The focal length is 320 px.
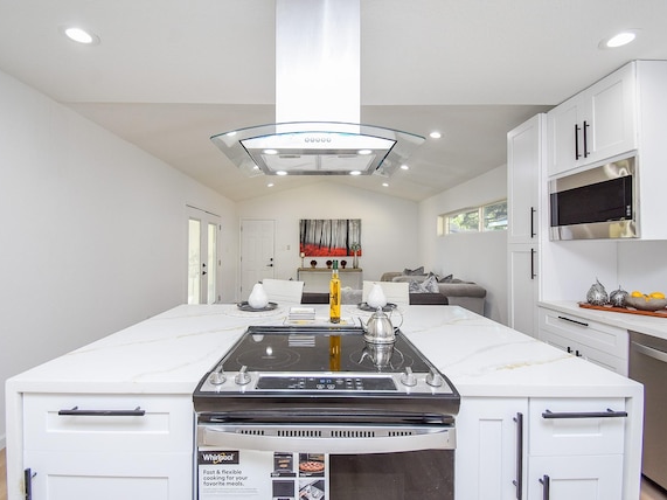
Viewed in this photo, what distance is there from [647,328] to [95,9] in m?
3.07

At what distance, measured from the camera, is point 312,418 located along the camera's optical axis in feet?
2.86

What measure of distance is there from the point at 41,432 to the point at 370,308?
153 centimetres

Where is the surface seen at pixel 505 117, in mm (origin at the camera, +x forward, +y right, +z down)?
(3023, 1566, -1216)

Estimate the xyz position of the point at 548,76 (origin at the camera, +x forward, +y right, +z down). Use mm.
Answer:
(2078, 1340, -1086)

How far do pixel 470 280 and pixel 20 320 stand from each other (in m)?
5.42

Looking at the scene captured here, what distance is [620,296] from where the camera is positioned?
7.04 ft

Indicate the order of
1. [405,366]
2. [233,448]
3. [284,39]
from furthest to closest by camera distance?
[284,39]
[405,366]
[233,448]

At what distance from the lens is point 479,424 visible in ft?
3.15

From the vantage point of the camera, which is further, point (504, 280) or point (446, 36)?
point (504, 280)

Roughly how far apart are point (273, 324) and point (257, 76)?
61.3 inches

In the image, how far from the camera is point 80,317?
2563 millimetres

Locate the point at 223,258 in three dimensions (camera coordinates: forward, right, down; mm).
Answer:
(6693, -2336, 186)

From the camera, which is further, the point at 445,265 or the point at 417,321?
the point at 445,265

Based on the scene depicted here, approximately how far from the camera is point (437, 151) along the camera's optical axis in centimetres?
419

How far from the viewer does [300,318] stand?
1.71 metres

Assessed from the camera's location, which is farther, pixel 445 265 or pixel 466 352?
pixel 445 265

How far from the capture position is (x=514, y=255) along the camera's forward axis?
9.23ft

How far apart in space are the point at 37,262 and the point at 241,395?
2284 millimetres

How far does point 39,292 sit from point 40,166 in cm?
90

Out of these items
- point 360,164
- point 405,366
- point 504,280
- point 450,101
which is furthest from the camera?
point 504,280

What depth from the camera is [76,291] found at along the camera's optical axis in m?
2.53

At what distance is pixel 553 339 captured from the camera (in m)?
2.35
